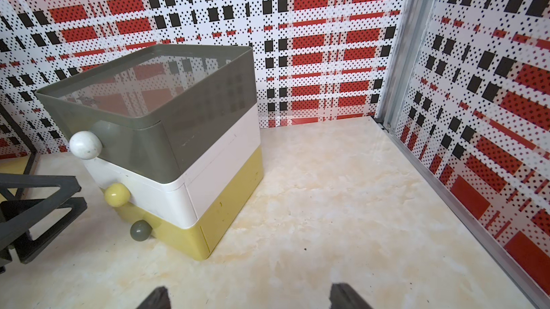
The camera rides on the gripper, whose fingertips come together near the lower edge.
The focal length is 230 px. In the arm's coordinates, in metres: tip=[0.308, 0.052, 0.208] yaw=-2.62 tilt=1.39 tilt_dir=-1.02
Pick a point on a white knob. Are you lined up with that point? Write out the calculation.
White knob: pixel (85, 147)
Going straight down, the gripper lands: below the image
Gap right in the image ≈ -0.171 m
Gap up in the image ≈ 0.155 m
Image right, in the arm's axes = (cos(yaw), sin(yaw)) = (cos(-2.62), sin(-2.62)) = (-0.867, -0.498)
Image up, in the arm's axes = (-sin(yaw), cos(yaw)) = (0.498, -0.867)
Move = gap right × image right + gap up × image up = -0.171 × (-0.867, -0.498) + 0.155 × (0.498, -0.867) = (0.225, -0.049) m
Goal = tip + move = (0.308, 0.052) + (0.225, -0.049) = (0.533, 0.003) m
Length of the move = √(0.225² + (-0.049)²) = 0.230 m
Lined up (within 0.02 m)? 0.230 ≥ 0.02, so no
